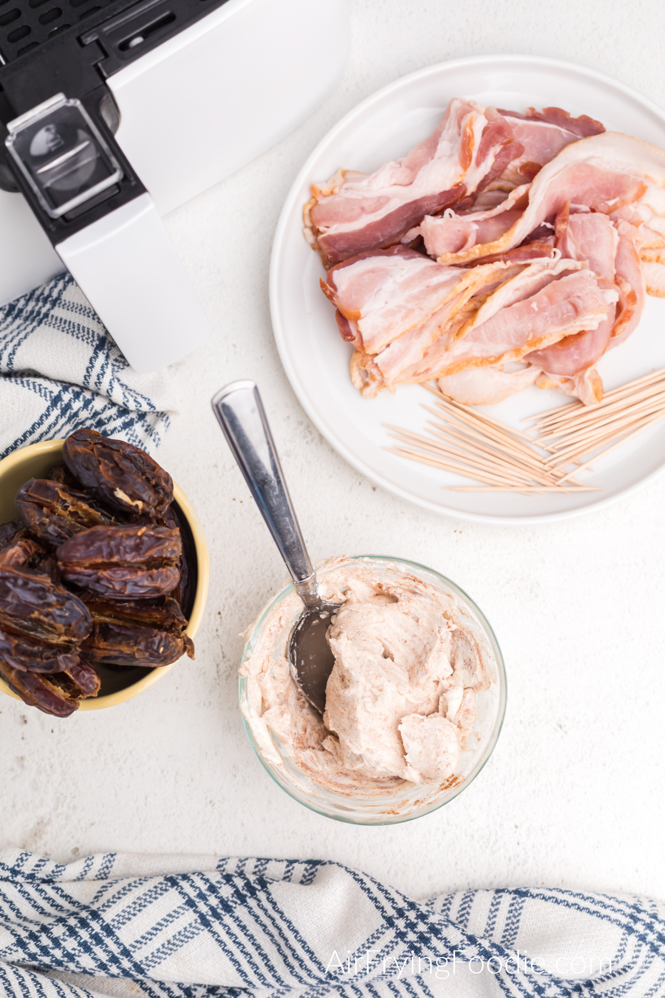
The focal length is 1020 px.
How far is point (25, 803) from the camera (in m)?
0.471
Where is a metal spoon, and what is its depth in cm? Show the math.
Position in the image: (284, 531)
Edges: (233, 381), (323, 711)
Apparent span = sqrt((323 - 233)**2 + (711 - 381)**2) = 342 px
Physical span ~ 12.9 cm
Depth = focal length * physical span / apparent span = 1020 * 12.9 / 342 = 38.5 cm
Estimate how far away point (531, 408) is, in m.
0.490
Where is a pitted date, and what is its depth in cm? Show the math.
Position in the image: (123, 561)
Edges: (58, 561), (178, 561)
Apparent span = 178 - 58 = 120 px
Physical span ~ 4.4 cm
Depth = focal length * physical span / apparent span = 1020 * 4.4 / 120 = 37.4 cm
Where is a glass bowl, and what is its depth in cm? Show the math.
Position in the image: (410, 793)
Edges: (326, 816), (471, 601)
Apparent span = sqrt((471 - 326)**2 + (816 - 601)**2) = 259 px
Physical span ~ 11.4 cm
Depth = focal length * physical span / apparent span = 1020 * 11.4 / 259 = 44.9 cm
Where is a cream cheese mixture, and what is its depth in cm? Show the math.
Position in the image: (372, 685)
Edges: (262, 754), (471, 621)
Apparent span = sqrt((471 - 262)**2 + (754 - 621)**2) = 248 px
Physical span ~ 10.9 cm
Depth = focal length * physical span / apparent span = 1020 * 10.9 / 248 = 44.8 cm
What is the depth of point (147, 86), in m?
0.384
